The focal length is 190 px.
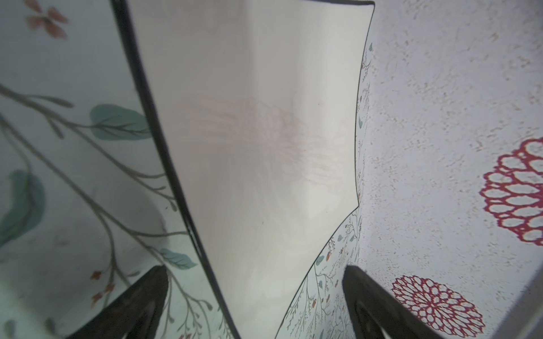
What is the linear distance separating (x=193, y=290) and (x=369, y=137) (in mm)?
422

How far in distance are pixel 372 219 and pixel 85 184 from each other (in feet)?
1.86

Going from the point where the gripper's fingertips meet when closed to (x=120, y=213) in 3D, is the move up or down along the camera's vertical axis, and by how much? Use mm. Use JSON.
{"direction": "up", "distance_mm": 30}

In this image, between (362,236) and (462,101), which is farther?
(362,236)

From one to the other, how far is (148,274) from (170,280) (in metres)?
0.04

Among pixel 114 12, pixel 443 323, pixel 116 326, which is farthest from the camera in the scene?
pixel 443 323

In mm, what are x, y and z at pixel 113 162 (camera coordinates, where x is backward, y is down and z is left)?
(-85, -2, 63)

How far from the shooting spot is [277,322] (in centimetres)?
22.7

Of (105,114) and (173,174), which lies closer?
(105,114)

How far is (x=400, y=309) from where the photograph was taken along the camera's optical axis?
0.218 ft

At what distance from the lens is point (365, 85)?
0.31 m

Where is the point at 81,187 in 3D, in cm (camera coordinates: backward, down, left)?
(-7.9, 0.7, 7.2)

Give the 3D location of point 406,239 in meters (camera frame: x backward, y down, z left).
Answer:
(-0.458, 0.162, -0.364)

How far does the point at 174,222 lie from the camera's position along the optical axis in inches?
4.38

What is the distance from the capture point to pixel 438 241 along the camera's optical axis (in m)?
0.41

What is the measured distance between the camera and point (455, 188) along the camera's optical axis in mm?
349

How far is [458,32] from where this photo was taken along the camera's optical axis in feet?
0.88

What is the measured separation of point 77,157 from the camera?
0.08 m

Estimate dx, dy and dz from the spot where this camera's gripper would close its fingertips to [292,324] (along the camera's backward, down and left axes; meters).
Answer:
(-0.170, 0.153, -0.053)

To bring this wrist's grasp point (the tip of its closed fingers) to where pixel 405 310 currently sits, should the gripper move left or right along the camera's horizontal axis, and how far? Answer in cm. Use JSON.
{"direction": "right", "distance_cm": 5.3}

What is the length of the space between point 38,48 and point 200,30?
0.216 ft

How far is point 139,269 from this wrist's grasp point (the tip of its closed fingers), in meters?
0.06

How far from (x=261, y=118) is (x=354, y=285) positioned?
0.364 ft

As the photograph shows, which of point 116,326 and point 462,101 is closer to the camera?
point 116,326

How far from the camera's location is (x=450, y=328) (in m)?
0.48

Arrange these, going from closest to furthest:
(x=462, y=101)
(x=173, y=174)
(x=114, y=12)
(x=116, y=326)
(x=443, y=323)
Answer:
(x=116, y=326) < (x=114, y=12) < (x=173, y=174) < (x=462, y=101) < (x=443, y=323)
